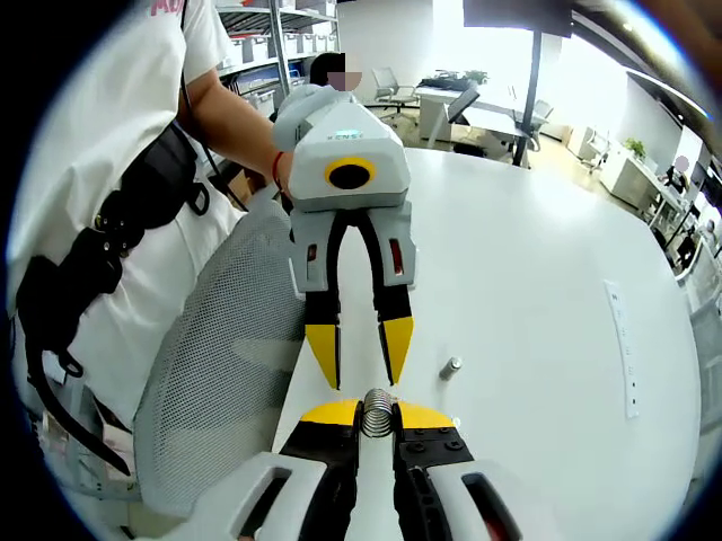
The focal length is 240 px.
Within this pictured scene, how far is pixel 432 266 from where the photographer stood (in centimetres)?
37.8

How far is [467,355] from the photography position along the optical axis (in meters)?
0.29

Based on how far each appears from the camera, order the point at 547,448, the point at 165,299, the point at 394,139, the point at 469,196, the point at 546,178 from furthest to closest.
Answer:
the point at 546,178 > the point at 469,196 > the point at 547,448 > the point at 165,299 > the point at 394,139

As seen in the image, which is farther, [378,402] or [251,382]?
[251,382]

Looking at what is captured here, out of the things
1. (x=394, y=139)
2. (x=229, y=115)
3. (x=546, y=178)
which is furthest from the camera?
(x=546, y=178)

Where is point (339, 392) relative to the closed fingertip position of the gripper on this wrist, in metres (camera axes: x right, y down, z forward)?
(-0.044, 0.069, 0.152)

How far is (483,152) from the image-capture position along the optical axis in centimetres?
193.0

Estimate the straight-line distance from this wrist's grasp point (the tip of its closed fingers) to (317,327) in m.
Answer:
0.06

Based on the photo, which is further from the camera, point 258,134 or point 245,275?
point 245,275

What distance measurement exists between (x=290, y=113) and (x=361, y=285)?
28.0 centimetres

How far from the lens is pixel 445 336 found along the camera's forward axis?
0.31 meters

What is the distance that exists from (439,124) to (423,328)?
1.93m

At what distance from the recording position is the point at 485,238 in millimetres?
409

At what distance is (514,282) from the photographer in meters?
0.35

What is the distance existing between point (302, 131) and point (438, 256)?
318mm

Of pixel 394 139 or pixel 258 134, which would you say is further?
pixel 258 134

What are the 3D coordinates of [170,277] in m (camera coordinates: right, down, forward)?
(-0.174, -0.009, 0.155)

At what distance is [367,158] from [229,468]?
346 mm

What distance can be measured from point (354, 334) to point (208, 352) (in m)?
0.20

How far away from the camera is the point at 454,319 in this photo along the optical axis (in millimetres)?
324

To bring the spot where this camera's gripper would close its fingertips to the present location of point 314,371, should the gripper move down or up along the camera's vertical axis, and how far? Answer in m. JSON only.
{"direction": "down", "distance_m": 0.047}

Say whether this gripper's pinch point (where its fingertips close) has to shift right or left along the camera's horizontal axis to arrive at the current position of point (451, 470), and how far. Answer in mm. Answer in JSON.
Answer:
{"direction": "right", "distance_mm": 20}

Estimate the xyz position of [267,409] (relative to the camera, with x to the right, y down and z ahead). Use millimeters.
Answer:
(-144, 171, 283)

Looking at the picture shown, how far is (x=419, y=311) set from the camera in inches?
13.18

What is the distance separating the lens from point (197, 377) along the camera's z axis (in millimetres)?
212

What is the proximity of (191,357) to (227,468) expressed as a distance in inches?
5.71

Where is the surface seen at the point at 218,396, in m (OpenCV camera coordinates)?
(-0.186, 0.132, 0.227)
